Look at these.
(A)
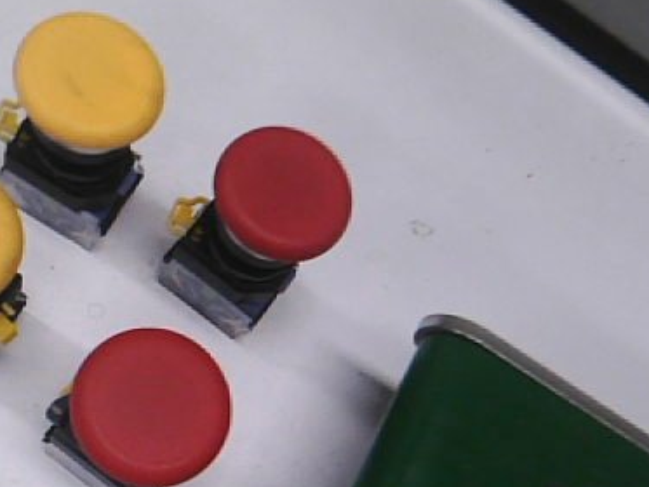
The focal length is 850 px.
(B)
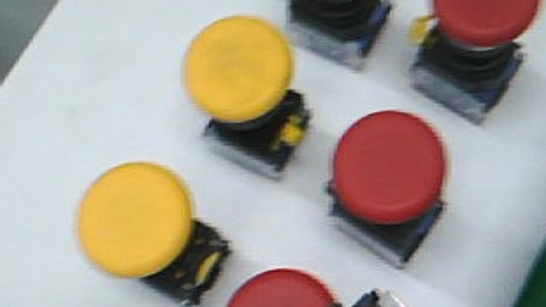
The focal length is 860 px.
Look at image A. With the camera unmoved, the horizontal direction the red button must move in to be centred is right.
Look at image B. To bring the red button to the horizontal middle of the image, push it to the left.
